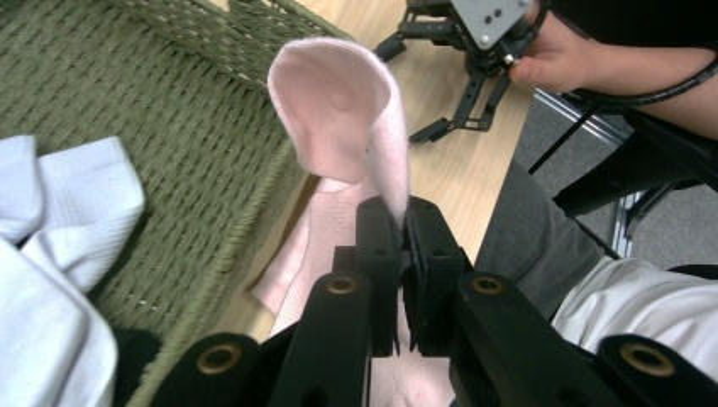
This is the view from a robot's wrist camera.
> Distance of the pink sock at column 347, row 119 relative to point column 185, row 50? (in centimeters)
23.5 centimeters
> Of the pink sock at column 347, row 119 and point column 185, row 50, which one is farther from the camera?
point column 185, row 50
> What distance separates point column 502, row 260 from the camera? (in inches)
16.9 inches
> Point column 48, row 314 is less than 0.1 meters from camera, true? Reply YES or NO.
NO
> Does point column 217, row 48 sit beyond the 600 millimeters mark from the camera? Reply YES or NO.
NO
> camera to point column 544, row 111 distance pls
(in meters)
1.270 meters
